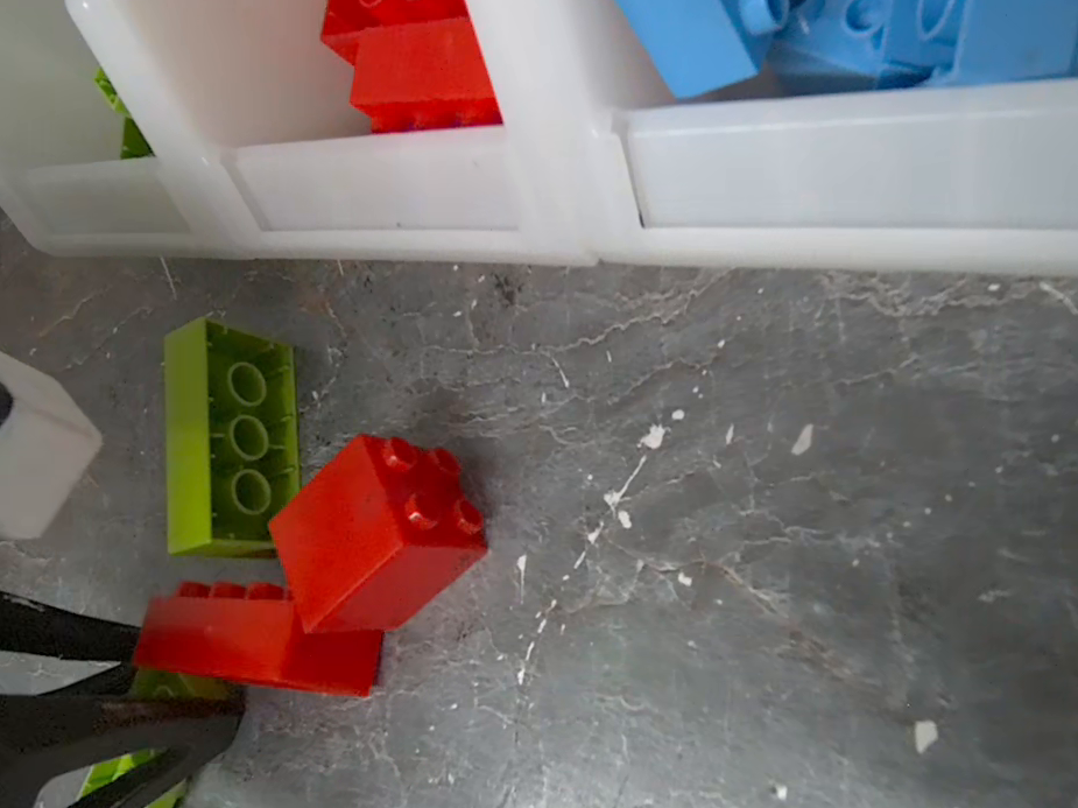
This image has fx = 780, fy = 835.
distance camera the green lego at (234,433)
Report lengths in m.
Depth: 0.235 m.
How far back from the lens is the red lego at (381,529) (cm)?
It's about 18.6 cm away.
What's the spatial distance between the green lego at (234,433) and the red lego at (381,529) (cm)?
Around 8.2 cm, point to point.
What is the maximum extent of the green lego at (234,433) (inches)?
It's about 2.6 in long.
